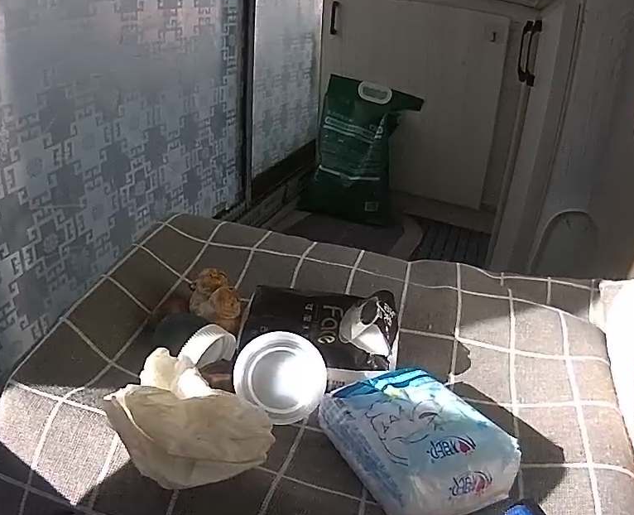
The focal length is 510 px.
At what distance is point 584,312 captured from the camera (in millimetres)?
303

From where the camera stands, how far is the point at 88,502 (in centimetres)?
15.9

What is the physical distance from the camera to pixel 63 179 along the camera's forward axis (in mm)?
670

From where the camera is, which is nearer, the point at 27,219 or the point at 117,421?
the point at 117,421

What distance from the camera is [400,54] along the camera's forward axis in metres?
1.377

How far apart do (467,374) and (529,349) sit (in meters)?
0.043

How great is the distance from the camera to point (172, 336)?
22.8 cm

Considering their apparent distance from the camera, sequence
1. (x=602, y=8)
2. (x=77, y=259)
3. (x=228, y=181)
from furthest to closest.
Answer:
(x=228, y=181)
(x=77, y=259)
(x=602, y=8)

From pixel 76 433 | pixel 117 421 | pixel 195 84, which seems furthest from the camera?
pixel 195 84

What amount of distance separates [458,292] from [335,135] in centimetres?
121.5

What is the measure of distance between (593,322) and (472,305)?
9.0cm

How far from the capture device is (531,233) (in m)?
0.596

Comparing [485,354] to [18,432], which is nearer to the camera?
[18,432]

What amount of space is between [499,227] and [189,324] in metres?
0.943

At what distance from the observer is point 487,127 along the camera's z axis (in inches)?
54.28

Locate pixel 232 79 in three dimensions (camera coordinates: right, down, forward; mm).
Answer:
(-178, -397, 1066)

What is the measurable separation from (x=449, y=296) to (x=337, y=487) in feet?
0.490

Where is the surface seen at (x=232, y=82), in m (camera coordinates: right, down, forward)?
(-0.179, -0.395, 1.076)

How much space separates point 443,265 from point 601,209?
0.250 m

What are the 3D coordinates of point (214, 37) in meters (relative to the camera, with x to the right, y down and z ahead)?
(-0.199, -0.457, 0.958)

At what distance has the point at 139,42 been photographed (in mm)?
754

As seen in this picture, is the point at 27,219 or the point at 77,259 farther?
the point at 77,259

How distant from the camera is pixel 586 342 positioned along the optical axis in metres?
0.265
